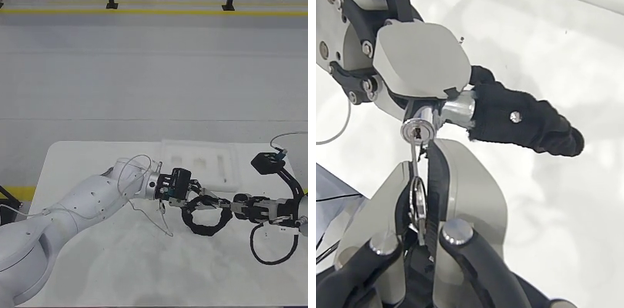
Give me the direct distance from the keyhole near (x=417, y=132) to the key near (x=419, y=203). Use cm. Digits only.

4.8

How far apart are the black sleeve near (x=525, y=122) and the spot at pixel (x=599, y=200) in real space, point to point, in cm? Digits only.

23.5

What distance separates the black sleeve near (x=525, y=122) from the camera, in cm? Digits only.

17.9

Work out how far the key near (x=419, y=203) is from the camera's viewpoint. Use cm. Digits only.

10.8

Tell me how far into the scene the keyhole near (x=417, y=132) sits, measured from the camera. Use cm. Digits only.

14.6

What distance is the spot at pixel (x=498, y=293) from the camera at, in cm? Digits only.

7.1

